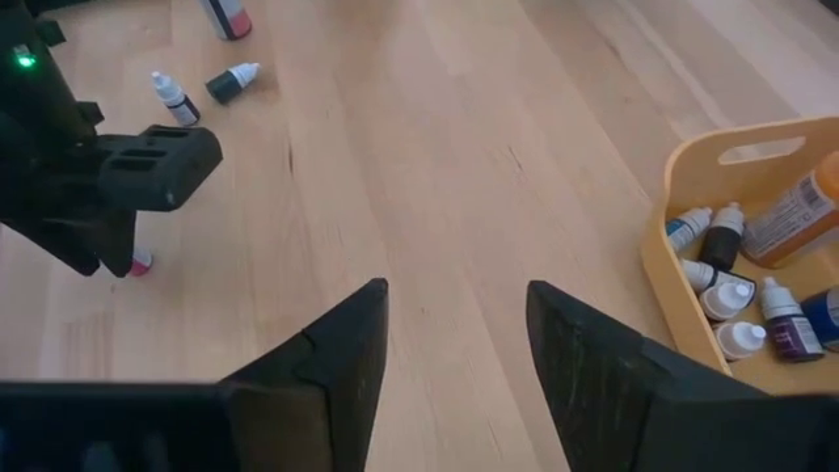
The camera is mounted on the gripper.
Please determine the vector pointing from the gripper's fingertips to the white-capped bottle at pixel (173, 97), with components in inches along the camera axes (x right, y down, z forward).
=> (-8.0, -5.0, 8.8)
